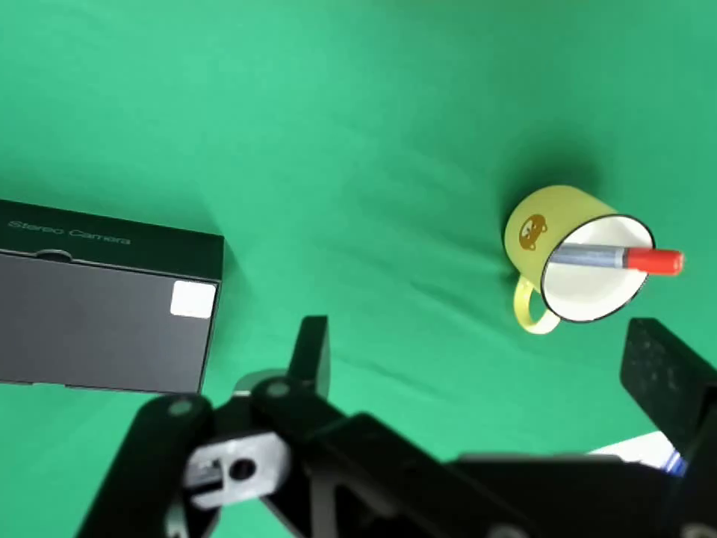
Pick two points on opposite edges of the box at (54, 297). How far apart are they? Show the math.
Physical size ≈ 12.1 cm
Edges: (49, 383), (61, 210)
Size in pixels = √((61 - 49)² + (383 - 210)²) = 173 px
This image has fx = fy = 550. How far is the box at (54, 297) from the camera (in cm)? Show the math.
Distance = focal length · physical size / size in pixels = 550 · 12.1 / 173 = 38.5 cm
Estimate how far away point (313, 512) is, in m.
0.100
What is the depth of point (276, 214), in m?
0.435
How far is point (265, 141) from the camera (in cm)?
40.6
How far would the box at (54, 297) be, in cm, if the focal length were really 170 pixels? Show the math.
Distance = focal length · physical size / size in pixels = 170 · 12.1 / 173 = 11.9 cm
